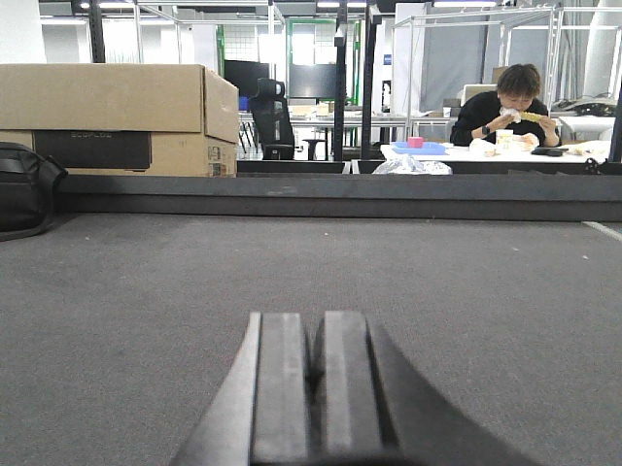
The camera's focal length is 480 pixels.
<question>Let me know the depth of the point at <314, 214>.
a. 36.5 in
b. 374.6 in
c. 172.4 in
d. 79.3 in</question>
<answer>a.</answer>
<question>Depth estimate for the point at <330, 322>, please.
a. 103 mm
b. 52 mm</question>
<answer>a.</answer>
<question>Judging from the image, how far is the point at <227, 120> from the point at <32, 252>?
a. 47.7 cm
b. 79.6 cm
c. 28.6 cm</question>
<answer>a.</answer>
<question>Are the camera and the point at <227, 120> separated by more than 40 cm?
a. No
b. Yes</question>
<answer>b.</answer>
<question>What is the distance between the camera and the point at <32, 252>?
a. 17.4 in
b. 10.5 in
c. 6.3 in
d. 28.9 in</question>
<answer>d.</answer>
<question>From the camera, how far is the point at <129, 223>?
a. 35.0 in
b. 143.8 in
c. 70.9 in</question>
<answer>a.</answer>
